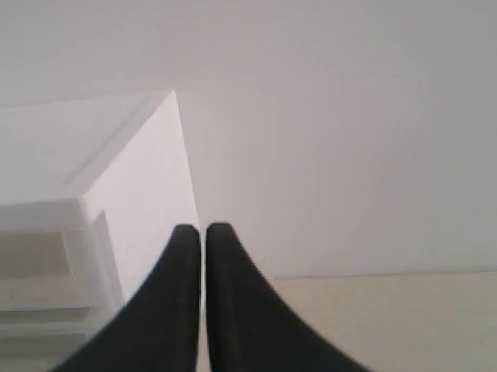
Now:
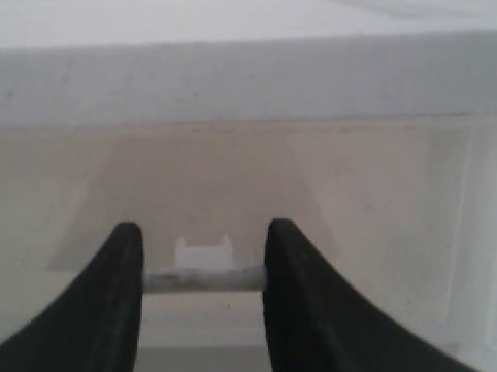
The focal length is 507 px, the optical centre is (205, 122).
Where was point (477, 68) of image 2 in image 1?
[38, 222]
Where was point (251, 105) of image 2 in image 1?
out of view
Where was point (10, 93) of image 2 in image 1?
out of view
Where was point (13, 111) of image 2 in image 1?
out of view
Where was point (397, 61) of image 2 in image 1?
[14, 220]
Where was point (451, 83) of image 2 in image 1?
[32, 226]
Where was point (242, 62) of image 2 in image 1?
out of view
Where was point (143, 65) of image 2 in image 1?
out of view
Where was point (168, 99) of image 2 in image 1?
out of view
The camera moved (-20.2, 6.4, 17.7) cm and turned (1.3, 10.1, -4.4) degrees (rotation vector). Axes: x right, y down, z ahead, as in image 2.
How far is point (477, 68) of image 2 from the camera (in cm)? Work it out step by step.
Same point in image 1: (38, 222)
Lens distortion: small
Without the rotation = (38, 222) rotated by (-1.3, -10.1, 4.4) degrees = (-78, 225)
Disparity in x = -78 - 477 = -555 px
Pixels from centre = -78 - 205 = -283 px
Depth = (focal length * move right - pixels from centre * move ahead) / disparity = (507 * (-20.2) - (-283) * 17.7) / (-555) = (-10241.4 - (-5009.1)) / (-555) = -5232.3 / (-555) = 9.4 cm
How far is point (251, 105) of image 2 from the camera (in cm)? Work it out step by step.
Same point in image 1: out of view, so can't triangulate
Estimated depth: about 9.8 cm
